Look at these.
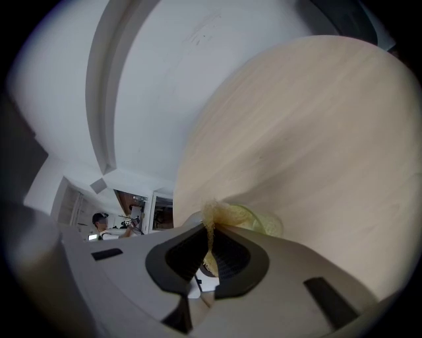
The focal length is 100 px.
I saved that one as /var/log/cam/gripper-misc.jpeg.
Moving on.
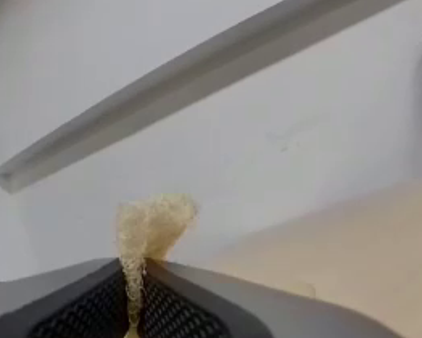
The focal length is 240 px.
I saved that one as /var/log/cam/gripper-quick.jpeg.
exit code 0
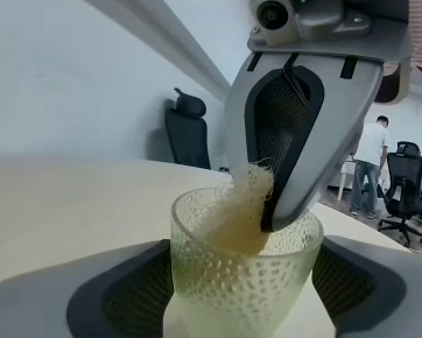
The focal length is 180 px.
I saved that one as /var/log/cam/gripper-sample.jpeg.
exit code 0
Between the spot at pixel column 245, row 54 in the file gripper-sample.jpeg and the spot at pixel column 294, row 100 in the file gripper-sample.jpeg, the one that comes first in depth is the spot at pixel column 294, row 100 in the file gripper-sample.jpeg.
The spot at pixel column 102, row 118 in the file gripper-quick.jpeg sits one hundred three centimetres from the camera.
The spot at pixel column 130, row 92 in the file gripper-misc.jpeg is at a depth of forty-one centimetres.
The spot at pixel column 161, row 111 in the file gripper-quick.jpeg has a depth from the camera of ninety-nine centimetres.
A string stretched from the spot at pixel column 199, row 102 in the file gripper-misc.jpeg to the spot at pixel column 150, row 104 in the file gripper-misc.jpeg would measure thirty-two centimetres.
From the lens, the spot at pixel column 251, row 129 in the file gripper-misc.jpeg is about twenty-four centimetres away.
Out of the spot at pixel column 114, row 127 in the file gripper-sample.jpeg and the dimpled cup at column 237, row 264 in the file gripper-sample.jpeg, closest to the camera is the dimpled cup at column 237, row 264 in the file gripper-sample.jpeg.
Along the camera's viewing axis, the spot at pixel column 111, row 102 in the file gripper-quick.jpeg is ninety-four centimetres out.
